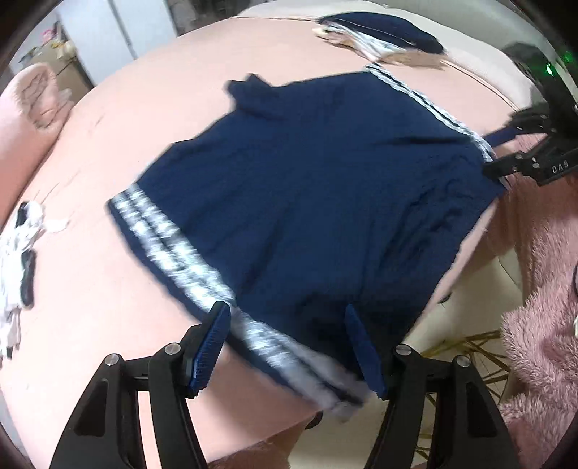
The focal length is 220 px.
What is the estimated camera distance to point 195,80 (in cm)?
31.3

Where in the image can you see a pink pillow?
(32, 119)

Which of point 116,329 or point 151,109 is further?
point 151,109

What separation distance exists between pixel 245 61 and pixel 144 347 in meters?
0.487

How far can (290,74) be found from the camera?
0.273 metres

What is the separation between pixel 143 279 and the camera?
166 millimetres

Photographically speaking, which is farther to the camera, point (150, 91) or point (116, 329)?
point (150, 91)

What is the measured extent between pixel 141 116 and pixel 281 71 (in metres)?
0.254

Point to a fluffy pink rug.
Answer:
(542, 343)

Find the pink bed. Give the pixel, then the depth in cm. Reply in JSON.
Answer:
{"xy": [108, 324], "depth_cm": 15.2}

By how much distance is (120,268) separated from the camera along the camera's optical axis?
17.3cm

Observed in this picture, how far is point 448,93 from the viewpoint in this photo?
0.801 ft

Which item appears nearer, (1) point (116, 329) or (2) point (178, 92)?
(1) point (116, 329)

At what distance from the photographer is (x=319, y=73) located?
0.884 feet

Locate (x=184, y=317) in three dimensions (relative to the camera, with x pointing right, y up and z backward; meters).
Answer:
(-0.076, -0.054, -0.150)

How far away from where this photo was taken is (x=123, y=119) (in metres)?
0.302

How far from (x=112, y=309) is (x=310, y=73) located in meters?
0.402

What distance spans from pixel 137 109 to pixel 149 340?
421mm

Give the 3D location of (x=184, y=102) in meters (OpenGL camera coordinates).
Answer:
(-0.161, 0.229, -0.276)

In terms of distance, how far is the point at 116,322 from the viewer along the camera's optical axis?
0.501ft
